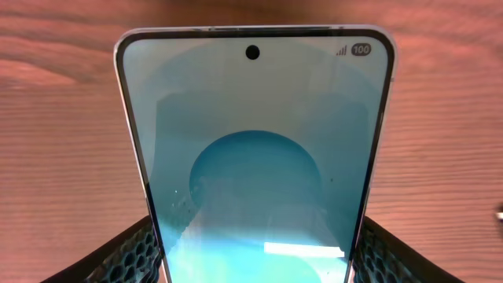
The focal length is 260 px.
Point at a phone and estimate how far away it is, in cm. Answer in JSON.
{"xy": [255, 101], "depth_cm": 7.1}
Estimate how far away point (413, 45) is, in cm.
14.6
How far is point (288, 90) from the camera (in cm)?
7.0
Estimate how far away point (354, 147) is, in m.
0.075
